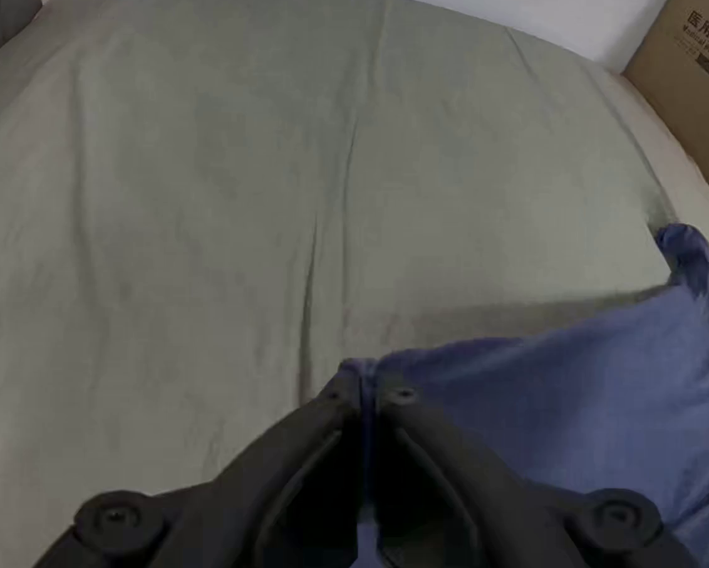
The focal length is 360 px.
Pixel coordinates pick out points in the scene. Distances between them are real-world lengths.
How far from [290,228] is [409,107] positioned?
0.207 metres

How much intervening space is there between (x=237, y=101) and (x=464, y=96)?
0.272 metres

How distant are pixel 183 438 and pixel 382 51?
0.471m

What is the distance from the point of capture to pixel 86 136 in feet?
0.802

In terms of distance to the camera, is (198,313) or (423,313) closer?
(198,313)

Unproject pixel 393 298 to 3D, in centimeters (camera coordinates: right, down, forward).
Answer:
(2.6, 1.0, 23.7)

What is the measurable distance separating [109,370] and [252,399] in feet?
0.288

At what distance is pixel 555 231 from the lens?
0.988 feet

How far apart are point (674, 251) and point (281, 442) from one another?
1.611 feet

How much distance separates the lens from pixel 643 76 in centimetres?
65.0

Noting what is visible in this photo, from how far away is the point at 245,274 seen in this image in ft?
0.731

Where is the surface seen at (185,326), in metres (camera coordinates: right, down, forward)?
(-0.101, 0.028, 0.199)

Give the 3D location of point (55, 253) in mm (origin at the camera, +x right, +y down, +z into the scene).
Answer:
(-213, -12, 196)

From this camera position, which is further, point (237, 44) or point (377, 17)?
point (377, 17)

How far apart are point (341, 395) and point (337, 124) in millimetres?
275

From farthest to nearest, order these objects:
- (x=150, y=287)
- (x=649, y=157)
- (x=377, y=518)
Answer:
(x=649, y=157), (x=150, y=287), (x=377, y=518)

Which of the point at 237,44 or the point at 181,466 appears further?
the point at 237,44

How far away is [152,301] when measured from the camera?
0.201 meters

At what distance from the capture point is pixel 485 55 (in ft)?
1.552

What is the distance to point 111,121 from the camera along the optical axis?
10.16 inches

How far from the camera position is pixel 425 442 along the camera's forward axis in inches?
2.99

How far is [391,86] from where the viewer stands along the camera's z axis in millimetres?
360

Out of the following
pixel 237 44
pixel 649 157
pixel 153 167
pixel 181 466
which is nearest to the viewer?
pixel 181 466
